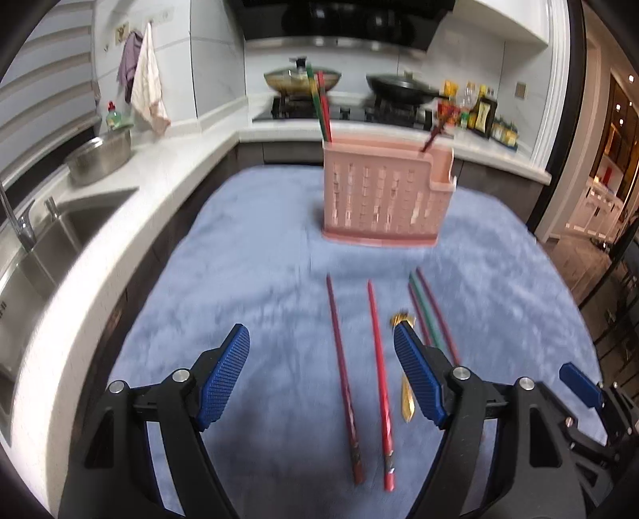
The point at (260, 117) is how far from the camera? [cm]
Looks like 77.6 centimetres.
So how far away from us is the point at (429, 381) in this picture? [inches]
2.9 inches or so.
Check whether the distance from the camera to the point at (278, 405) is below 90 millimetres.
nope
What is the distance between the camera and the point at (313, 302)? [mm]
About 281 millimetres from the camera.
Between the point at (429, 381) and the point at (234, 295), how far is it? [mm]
Roughly 255 millimetres in a straight line.
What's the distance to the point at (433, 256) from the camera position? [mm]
It's about 339 millimetres away.
